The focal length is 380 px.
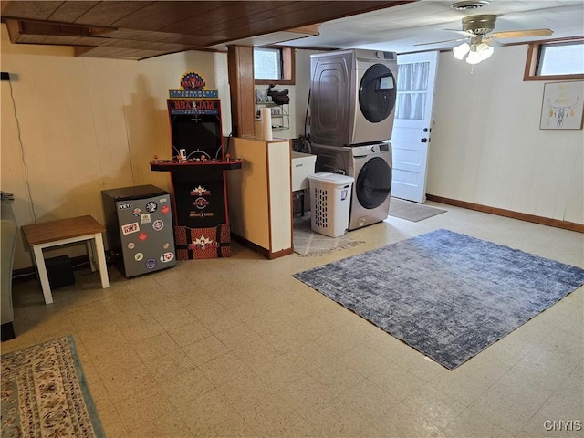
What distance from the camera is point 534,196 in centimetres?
479

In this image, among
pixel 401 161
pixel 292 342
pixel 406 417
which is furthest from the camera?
pixel 401 161

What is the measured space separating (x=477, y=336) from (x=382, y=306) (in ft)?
2.18

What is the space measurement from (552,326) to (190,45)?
3.29m

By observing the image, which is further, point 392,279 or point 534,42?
point 534,42

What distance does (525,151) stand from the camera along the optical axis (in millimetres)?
4785

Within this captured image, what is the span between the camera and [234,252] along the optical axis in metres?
3.94

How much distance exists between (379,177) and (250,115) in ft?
5.86

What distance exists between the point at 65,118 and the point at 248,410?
2942 mm

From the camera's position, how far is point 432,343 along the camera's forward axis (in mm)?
2438

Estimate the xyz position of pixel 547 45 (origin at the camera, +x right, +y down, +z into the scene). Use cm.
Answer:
(299, -204, 445)

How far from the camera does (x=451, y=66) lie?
531 cm

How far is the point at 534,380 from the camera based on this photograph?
2127 mm

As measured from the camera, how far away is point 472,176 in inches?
211

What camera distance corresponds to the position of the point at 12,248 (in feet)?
7.95

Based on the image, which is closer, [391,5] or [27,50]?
[391,5]

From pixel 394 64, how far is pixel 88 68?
10.7 feet

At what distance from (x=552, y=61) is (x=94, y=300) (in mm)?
5460

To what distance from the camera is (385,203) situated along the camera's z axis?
4.80m

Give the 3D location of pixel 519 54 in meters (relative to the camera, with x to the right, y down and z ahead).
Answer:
(2.77, -2.01, 4.62)

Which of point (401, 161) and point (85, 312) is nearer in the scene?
point (85, 312)

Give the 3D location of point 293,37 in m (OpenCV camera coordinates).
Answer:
(0.01, -1.50, 3.15)

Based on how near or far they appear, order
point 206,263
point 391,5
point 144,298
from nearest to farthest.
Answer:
point 391,5 < point 144,298 < point 206,263
